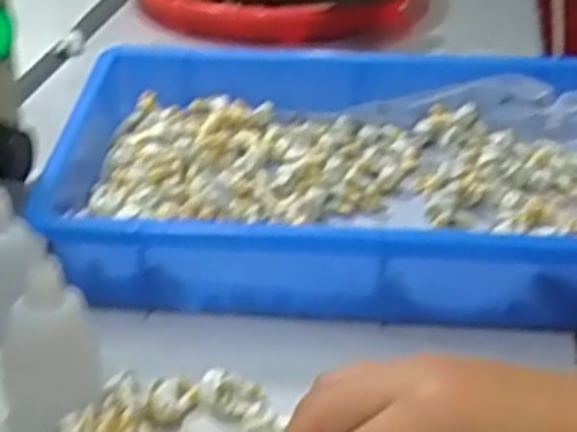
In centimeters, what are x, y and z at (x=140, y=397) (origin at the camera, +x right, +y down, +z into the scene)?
(-6.5, 8.0, 39.5)

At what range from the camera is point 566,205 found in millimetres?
578

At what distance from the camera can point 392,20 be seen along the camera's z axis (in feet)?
2.807

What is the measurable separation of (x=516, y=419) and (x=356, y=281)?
0.558ft

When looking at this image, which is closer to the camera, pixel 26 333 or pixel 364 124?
pixel 26 333

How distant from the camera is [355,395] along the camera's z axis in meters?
0.334

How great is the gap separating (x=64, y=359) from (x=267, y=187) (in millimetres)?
212

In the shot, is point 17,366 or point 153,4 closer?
point 17,366

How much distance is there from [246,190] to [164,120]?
8.6 cm

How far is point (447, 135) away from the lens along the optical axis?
64.0 centimetres

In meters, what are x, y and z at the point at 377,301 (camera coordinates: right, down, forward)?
(0.045, 0.044, 0.475)

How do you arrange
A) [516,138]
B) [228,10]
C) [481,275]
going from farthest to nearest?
[228,10]
[516,138]
[481,275]

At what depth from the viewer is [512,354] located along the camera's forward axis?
1.597ft

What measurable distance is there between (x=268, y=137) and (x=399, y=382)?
12.40 inches

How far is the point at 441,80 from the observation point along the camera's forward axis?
64.3 centimetres

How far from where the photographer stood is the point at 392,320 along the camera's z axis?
48.4cm

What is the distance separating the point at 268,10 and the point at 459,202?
0.991ft

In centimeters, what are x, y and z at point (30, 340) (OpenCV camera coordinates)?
(-11.2, 5.4, 38.4)

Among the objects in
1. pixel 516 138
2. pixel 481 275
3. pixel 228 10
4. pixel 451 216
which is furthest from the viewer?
pixel 228 10

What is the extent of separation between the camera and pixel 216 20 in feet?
2.649

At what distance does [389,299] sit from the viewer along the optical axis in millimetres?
474

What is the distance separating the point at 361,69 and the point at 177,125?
135 mm

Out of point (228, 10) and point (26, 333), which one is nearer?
point (26, 333)
